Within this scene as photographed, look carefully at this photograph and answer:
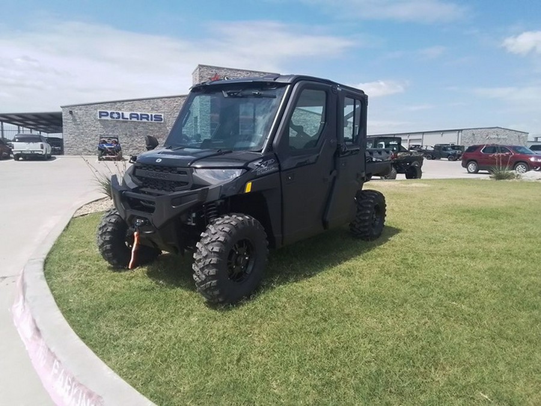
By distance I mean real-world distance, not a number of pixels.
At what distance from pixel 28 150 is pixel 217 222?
98.1 feet

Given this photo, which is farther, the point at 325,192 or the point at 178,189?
the point at 325,192

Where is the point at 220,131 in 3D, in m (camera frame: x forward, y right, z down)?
(4.53, -0.54, -0.77)

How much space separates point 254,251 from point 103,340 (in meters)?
1.53

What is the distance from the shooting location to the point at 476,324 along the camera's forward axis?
359 cm

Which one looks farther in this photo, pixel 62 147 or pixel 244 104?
pixel 62 147

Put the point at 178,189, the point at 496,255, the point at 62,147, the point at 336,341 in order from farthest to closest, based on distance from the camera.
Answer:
the point at 62,147 → the point at 496,255 → the point at 178,189 → the point at 336,341

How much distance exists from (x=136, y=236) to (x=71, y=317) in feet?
3.03

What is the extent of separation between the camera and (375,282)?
451cm

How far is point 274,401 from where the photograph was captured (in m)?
2.61

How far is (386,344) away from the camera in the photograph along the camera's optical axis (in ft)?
10.6

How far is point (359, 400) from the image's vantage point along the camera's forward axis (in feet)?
8.57

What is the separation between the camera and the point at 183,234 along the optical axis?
408 cm

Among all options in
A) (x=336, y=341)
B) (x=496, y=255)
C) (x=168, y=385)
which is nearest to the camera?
(x=168, y=385)

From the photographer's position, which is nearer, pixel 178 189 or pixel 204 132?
pixel 178 189

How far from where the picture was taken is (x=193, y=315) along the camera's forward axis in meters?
3.76

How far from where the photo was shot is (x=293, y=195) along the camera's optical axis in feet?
14.6

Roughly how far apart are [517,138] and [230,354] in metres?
80.7

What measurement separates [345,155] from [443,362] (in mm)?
2825

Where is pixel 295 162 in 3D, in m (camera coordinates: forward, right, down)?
(4.42, 0.26, -0.43)

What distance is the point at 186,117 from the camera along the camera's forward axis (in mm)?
4938

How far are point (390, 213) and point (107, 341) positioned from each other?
6528 millimetres

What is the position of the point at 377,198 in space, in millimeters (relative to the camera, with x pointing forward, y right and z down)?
(6277, 1596, -63)
